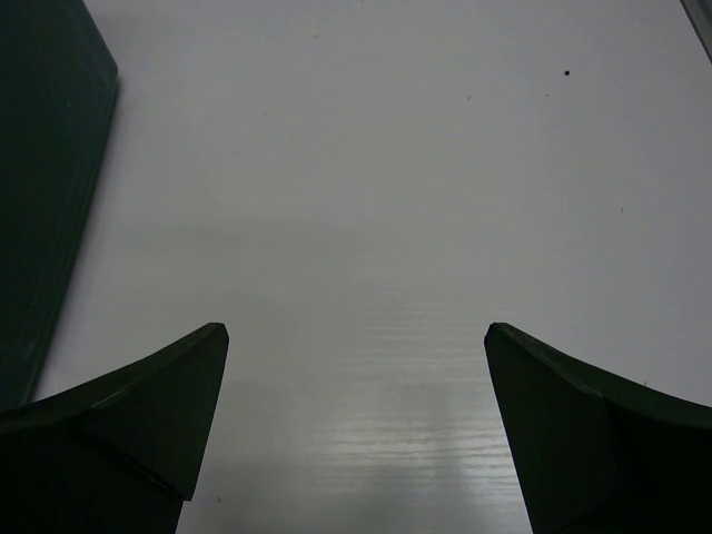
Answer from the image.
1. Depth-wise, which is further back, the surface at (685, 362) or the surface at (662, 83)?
In terms of distance to the camera, between the surface at (685, 362) and the surface at (662, 83) the larger belongs to the surface at (662, 83).
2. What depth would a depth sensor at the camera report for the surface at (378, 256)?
From the viewpoint of this photo, the surface at (378, 256) is 0.249m away.
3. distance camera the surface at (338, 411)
From the lens, the surface at (338, 411) is about 0.212m away.
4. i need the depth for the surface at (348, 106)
Seen from the camera, the surface at (348, 106) lies at a depth of 0.300m.
